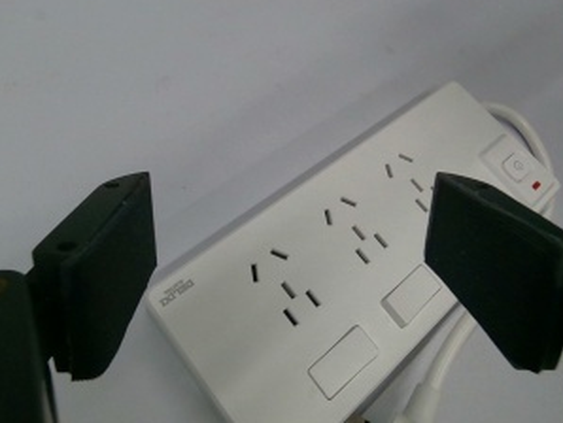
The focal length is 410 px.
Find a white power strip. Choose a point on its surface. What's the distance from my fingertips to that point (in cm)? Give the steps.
Where the fingertips would meet: at (301, 203), depth ~ 11.2 cm
White power strip: at (295, 310), depth ~ 17.1 cm
Forward = object depth - fingertip depth = 17.1 - 11.2 = 5.9 cm
Right of the fingertips ~ 0.3 cm
Down from the fingertips ~ 4.6 cm
Straight-line distance = sqrt(forward**2 + right**2 + down**2) = sqrt(5.9**2 + 0.3**2 + 4.6**2) = 7.5 cm
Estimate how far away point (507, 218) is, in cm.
8.2
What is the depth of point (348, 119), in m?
0.249
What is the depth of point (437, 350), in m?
0.202
